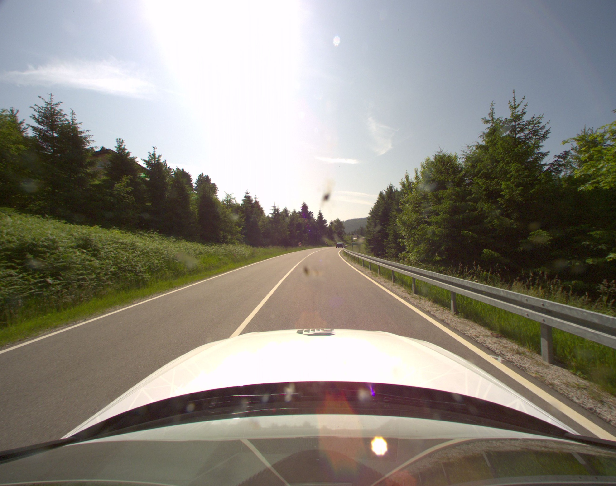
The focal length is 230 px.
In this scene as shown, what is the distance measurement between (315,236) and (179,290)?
69132mm

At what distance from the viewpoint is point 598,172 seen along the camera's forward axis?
19.7 ft

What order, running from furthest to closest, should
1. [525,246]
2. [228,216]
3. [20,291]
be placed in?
[228,216]
[525,246]
[20,291]

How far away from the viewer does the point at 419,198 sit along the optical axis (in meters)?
18.4

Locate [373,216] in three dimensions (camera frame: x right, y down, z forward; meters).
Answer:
(10.76, -4.42, 40.22)

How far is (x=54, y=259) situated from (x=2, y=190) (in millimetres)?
12154

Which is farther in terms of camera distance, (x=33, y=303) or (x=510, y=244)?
(x=510, y=244)

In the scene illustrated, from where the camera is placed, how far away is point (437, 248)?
13.2 metres

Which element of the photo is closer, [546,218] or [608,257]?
[608,257]

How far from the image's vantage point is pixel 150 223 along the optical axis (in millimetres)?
18833

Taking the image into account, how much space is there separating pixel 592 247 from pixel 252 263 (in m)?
18.2

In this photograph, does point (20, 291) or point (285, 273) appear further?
point (285, 273)

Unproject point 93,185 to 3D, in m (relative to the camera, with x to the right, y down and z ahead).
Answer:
(-17.94, -4.55, 18.89)

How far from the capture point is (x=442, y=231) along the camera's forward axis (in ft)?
40.8

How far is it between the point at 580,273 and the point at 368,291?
10805 millimetres

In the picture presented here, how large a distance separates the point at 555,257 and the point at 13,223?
893 inches

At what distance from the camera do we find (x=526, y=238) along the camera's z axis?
1007cm

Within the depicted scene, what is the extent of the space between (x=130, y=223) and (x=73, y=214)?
348cm

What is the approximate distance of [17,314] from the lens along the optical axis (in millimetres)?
5658

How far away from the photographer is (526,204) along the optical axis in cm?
1151

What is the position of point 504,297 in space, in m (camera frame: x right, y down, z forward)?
(2.99, 0.87, 3.59)

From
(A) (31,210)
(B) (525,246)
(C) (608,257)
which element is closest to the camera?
(C) (608,257)

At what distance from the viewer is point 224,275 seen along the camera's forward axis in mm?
11434
